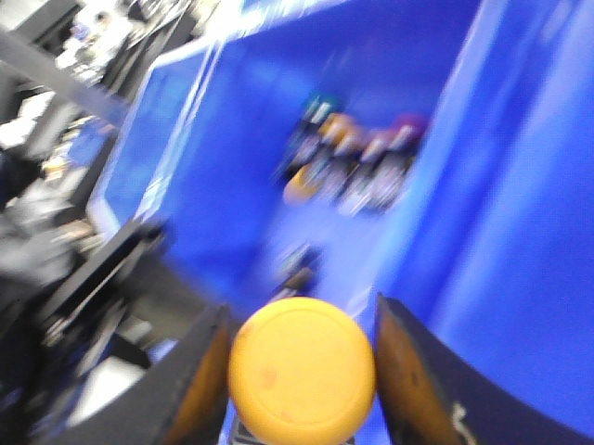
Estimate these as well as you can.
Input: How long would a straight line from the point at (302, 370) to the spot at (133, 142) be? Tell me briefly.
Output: Roughly 880 mm.
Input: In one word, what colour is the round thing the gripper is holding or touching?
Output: Orange
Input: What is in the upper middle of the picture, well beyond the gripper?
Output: A cluster of small, colourful objects
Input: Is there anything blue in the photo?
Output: Yes, there is.
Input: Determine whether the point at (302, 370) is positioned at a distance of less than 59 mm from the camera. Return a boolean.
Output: false
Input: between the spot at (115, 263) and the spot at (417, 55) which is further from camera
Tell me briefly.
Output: I'd go with the spot at (417, 55).
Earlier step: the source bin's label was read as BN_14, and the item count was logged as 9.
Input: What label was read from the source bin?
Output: The source bin's label was read as BN_14.
